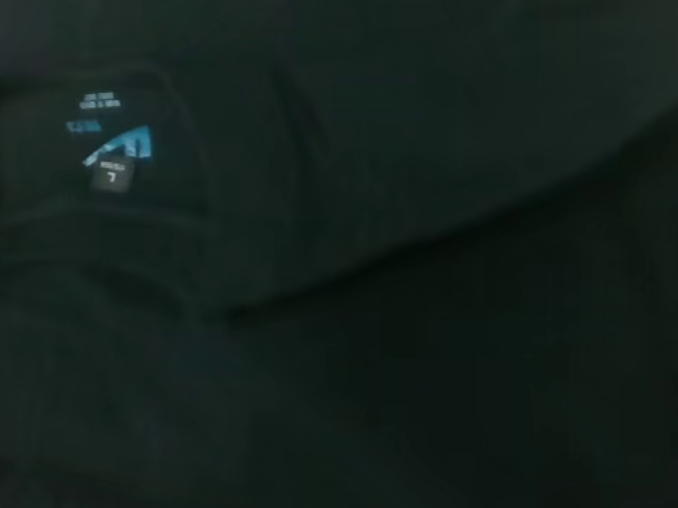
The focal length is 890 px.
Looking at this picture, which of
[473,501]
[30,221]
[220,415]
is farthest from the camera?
[30,221]

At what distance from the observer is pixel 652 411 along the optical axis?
219 mm

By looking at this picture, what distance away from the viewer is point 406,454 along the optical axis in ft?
0.80

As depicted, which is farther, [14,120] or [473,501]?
[14,120]

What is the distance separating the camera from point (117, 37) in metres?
0.36

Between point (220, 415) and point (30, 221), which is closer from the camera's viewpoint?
point (220, 415)

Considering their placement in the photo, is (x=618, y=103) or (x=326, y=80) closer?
(x=618, y=103)

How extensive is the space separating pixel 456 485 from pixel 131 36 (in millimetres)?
220

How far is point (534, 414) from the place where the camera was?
9.07 inches

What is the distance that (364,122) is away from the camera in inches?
11.31

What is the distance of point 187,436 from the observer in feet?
0.91

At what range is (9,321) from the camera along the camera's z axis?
1.078 ft

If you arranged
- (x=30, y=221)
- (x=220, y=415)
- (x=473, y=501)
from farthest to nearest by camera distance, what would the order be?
(x=30, y=221) → (x=220, y=415) → (x=473, y=501)

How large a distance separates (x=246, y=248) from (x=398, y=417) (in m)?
0.08

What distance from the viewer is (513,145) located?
25.8 centimetres

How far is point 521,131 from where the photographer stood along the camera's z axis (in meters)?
0.26

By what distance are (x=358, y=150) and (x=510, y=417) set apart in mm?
100

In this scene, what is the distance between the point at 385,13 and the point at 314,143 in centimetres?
4.9

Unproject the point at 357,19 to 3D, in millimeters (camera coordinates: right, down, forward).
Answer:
(6, -79, 301)

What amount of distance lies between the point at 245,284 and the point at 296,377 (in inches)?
1.40

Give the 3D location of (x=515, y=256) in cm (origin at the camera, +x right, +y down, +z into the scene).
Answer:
(4.9, 0.1, 24.7)

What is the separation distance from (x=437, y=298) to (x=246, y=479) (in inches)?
3.05

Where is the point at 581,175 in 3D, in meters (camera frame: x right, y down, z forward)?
(0.066, -0.021, 0.244)
